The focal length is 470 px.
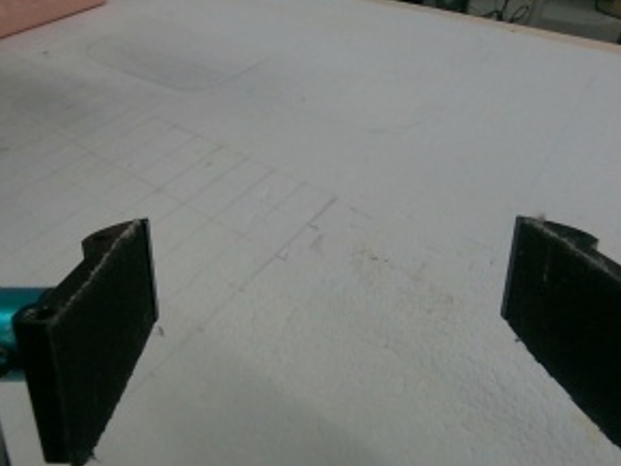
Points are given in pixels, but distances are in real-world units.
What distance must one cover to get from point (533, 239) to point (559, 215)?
150 mm

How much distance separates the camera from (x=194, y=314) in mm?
182

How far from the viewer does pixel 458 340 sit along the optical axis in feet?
0.576

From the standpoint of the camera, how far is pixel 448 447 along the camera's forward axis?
148 millimetres

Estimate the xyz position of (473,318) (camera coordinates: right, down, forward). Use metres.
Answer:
(0.062, 0.033, 0.183)

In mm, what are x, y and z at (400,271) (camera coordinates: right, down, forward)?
(37, 16, 199)

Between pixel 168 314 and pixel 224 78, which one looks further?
pixel 224 78

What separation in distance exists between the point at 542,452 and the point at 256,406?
90 millimetres

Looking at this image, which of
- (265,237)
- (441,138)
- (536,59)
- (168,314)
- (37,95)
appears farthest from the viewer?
(536,59)

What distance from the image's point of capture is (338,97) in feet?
1.010

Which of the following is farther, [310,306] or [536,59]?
[536,59]

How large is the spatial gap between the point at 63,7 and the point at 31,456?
0.419 meters

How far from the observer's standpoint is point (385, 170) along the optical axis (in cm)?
25.0

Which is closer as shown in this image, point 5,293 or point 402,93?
point 5,293

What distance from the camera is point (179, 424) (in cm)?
15.0

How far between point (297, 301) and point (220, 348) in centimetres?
3.6

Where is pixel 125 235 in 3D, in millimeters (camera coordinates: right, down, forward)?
(-36, 0, 88)

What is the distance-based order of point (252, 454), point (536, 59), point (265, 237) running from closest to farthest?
point (252, 454)
point (265, 237)
point (536, 59)

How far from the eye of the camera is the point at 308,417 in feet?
0.502

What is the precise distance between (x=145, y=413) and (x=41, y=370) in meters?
0.101

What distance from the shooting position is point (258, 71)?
0.334m

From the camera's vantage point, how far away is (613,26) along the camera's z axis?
1.993 m

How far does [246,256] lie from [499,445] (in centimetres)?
11.7
